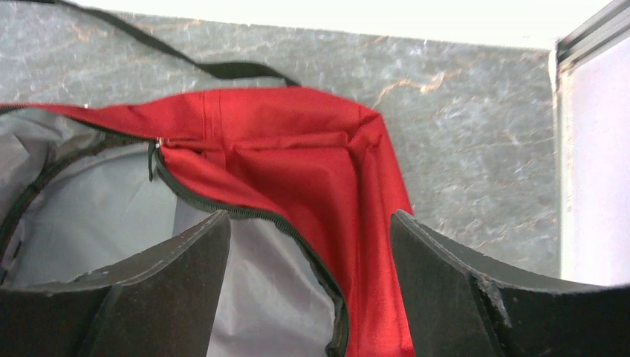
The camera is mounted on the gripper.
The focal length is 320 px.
Along the horizontal axis, does the bag near <200, 204> sit right of the gripper? (Y/N)
N
i'm wondering: would 0.3 m forward take the fingertips past the black strap near <226, 70>? (Y/N)
Y
Is the gripper currently left of the black strap near <226, 70>? (Y/N)
N
